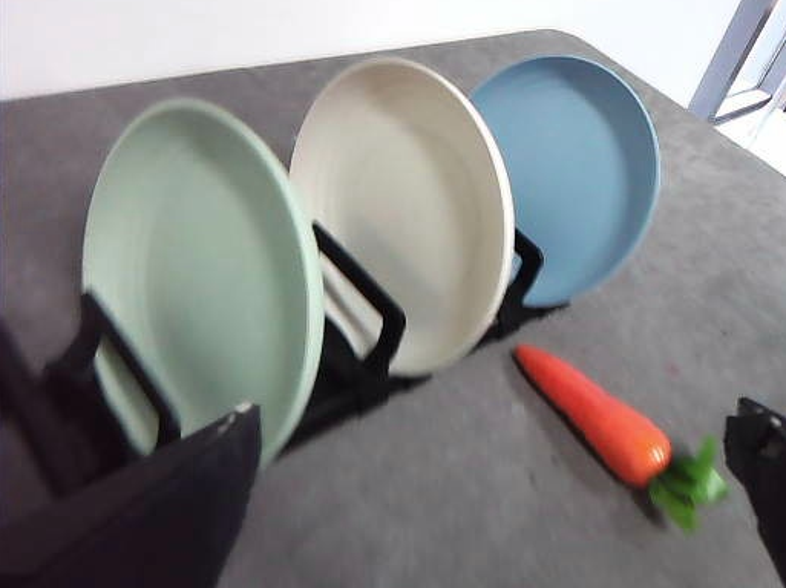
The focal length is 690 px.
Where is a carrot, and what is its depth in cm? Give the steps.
Position in the image: (679, 483)
Opposite edges: (519, 345), (718, 499)
Size in pixels = √((718 − 519)² + (499 − 345)²) = 252 px
Physical size ≈ 18.5 cm
Distance from the camera = focal length × physical size / size in pixels = 690 × 18.5 / 252 = 50.7 cm
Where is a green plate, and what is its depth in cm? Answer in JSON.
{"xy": [199, 256], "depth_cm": 40.8}
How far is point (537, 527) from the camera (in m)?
0.454
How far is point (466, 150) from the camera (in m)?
0.419
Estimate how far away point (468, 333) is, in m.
0.436
